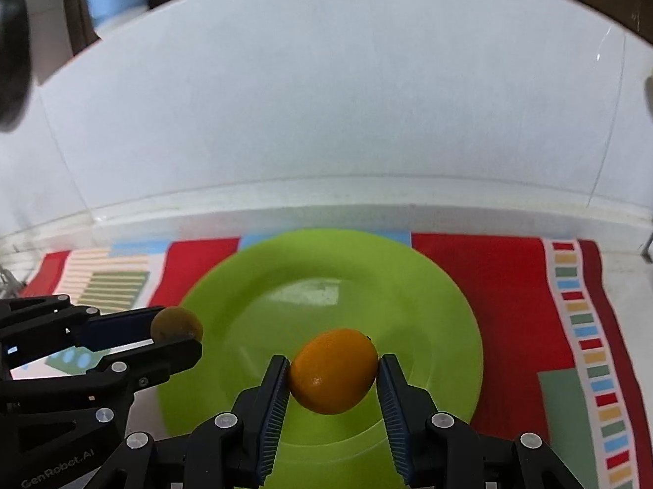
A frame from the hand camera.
If someone named the wrong side of the brown fruit at [175, 323] for the orange fruit at [334, 371] from the camera's view, which side would a correction say: left or right?
a. right
b. left
a
If you rotated the image a full 360 degrees, which side of the orange fruit at [334, 371] would the brown fruit at [175, 323] be on, left or right?
a. left
b. right
a
